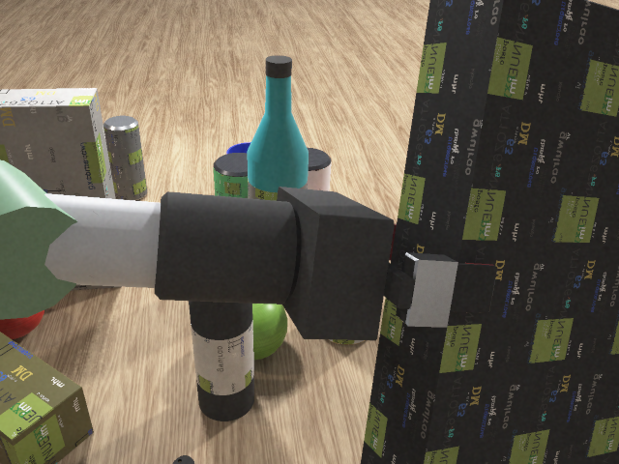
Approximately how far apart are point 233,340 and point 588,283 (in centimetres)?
32.5

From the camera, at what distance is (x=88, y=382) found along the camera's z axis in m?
0.639

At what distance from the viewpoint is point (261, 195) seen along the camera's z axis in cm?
71.3

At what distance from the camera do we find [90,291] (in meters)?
0.769

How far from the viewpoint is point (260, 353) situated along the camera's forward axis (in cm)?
64.4

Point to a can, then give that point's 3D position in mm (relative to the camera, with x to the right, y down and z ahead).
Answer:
(126, 158), at (-290, -117, 917)

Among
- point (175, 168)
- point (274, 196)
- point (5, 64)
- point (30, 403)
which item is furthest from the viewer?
point (5, 64)

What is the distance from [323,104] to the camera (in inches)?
53.93

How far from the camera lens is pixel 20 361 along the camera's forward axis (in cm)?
57.2

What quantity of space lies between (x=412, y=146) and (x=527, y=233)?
0.244 feet

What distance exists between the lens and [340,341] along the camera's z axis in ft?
2.279

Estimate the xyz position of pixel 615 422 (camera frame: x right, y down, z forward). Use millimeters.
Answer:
(192, 120, 363)

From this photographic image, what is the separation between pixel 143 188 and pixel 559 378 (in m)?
0.777

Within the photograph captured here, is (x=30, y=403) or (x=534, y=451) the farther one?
(x=30, y=403)

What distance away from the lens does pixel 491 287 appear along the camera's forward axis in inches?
10.93

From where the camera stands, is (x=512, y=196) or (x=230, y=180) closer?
(x=512, y=196)

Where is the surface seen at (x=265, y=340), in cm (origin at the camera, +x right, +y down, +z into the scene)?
(-4.8, 12.0, 63.7)

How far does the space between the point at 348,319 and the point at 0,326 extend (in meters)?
0.534
